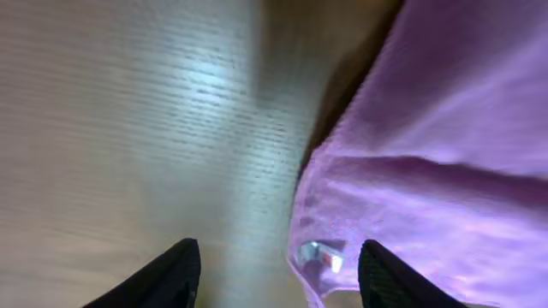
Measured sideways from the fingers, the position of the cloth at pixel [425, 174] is 0.081 m right.
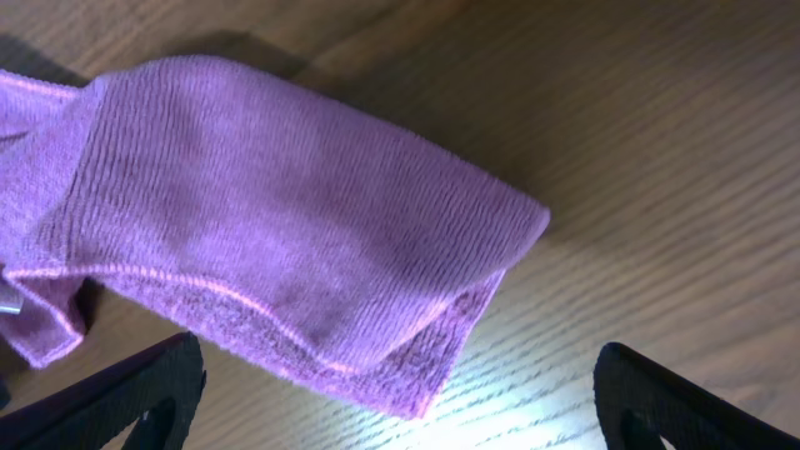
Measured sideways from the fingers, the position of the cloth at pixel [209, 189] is 0.073 m left.
